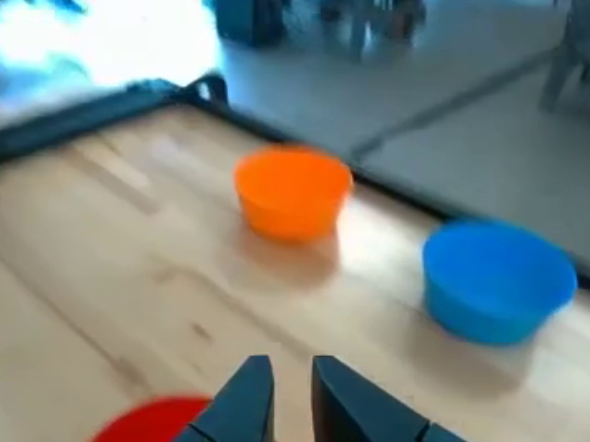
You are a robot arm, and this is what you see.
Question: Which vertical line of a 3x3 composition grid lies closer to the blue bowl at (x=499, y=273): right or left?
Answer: Right

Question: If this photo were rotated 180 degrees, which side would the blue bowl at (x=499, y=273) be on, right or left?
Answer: Left

